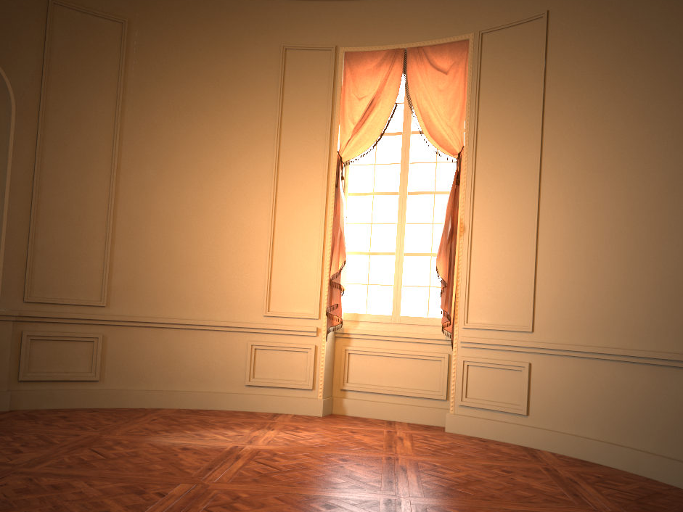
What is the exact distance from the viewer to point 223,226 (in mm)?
6608

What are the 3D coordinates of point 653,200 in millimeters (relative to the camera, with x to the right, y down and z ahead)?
(2272, -404, 4650)

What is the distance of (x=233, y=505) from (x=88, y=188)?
4.00m

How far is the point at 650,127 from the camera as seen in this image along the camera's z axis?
475 centimetres

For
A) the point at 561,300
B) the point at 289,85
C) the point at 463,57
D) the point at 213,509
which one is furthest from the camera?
the point at 289,85

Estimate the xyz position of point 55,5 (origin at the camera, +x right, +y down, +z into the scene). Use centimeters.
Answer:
(-265, -232, 618)

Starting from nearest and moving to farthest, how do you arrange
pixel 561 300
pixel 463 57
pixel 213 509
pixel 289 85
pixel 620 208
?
pixel 213 509
pixel 620 208
pixel 561 300
pixel 463 57
pixel 289 85

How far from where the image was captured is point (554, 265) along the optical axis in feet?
17.6

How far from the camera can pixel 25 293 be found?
5.87 m

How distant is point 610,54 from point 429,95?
1.77m

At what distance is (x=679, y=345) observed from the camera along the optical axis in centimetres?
431

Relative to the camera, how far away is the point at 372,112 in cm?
655

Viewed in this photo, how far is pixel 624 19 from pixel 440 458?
3.69 metres

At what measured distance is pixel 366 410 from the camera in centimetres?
644

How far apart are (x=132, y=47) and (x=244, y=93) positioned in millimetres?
1144

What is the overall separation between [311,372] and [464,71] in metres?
3.29

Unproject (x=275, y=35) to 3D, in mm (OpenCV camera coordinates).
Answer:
(-681, -2284, 6830)

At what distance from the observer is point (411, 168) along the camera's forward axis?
6.58 m

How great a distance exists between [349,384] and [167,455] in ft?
8.49

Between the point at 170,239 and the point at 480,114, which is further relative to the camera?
the point at 170,239

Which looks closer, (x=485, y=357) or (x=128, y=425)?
(x=128, y=425)

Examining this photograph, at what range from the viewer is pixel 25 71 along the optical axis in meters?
5.99

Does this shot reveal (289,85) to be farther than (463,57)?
Yes
